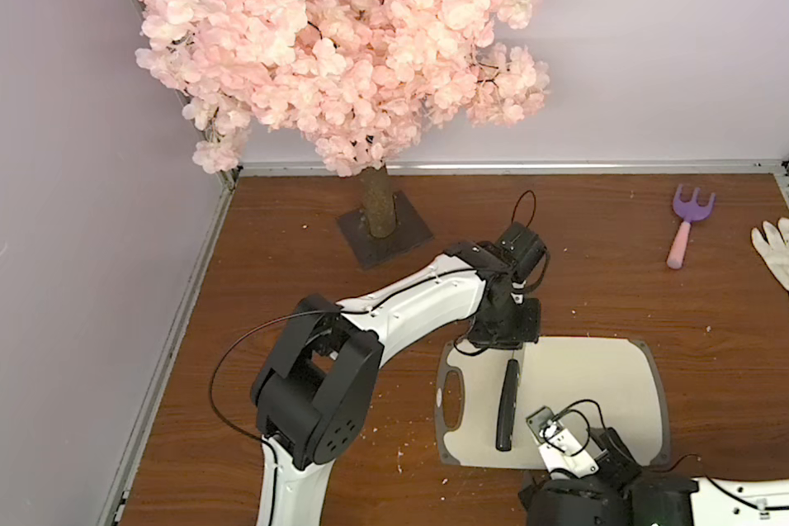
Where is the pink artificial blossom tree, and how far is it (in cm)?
(349, 34), 73.5 cm
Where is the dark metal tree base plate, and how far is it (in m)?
(410, 232), 1.139 m
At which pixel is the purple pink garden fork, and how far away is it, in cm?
(690, 211), 114.7 cm
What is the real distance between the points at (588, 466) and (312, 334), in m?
0.356
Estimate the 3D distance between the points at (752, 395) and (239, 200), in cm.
99.6
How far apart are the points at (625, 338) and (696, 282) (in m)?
0.178
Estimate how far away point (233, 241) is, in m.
1.132
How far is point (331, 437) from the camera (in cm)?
52.2
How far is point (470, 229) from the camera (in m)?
1.141
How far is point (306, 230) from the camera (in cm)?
115.2
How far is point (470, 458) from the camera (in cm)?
85.7
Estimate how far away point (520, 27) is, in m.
0.698
